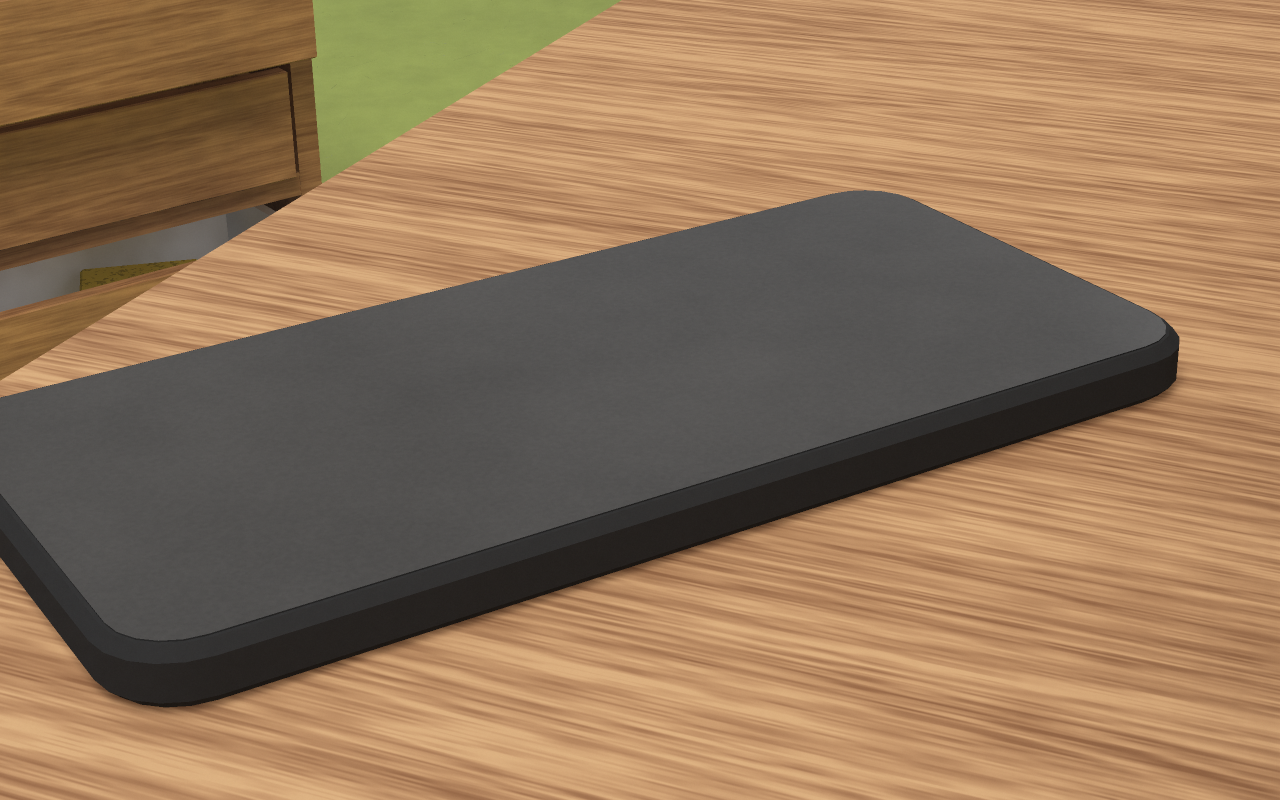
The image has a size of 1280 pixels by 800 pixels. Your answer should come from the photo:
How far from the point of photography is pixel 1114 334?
12.55 inches

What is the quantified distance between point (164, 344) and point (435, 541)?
0.295ft

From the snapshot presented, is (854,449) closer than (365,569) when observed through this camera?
No

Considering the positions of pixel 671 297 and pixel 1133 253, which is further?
pixel 1133 253

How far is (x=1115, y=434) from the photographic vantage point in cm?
31.0

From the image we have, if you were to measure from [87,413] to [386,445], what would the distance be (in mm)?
41

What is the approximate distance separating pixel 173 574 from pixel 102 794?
0.032 meters

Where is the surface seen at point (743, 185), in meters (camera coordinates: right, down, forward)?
(0.018, -0.037, 0.398)

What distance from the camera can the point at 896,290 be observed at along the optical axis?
13.16 inches

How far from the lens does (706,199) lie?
15.46 inches

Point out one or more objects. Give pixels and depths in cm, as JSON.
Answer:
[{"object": "phone", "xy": [534, 434], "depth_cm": 29.4}]

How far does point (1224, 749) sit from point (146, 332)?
0.176 meters

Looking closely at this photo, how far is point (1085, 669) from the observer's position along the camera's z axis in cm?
25.7

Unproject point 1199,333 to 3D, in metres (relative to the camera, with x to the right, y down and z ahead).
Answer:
(0.082, -0.010, 0.339)

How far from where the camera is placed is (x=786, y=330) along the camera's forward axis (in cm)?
32.2

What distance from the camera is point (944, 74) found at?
0.453m

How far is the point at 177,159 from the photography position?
1.614m

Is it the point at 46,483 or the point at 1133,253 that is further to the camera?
the point at 1133,253
